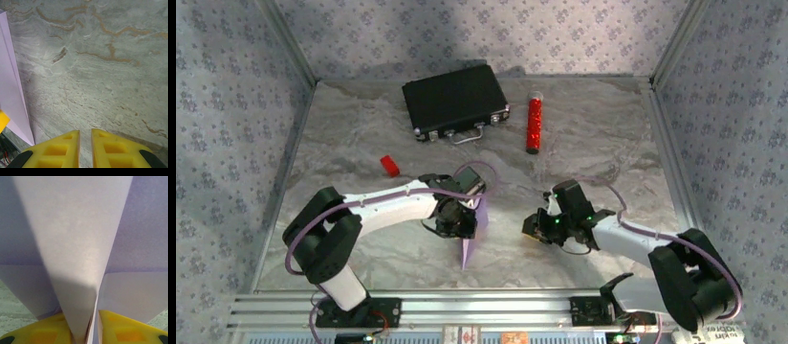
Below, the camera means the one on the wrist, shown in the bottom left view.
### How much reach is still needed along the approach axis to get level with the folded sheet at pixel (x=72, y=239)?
1.3 cm ahead.

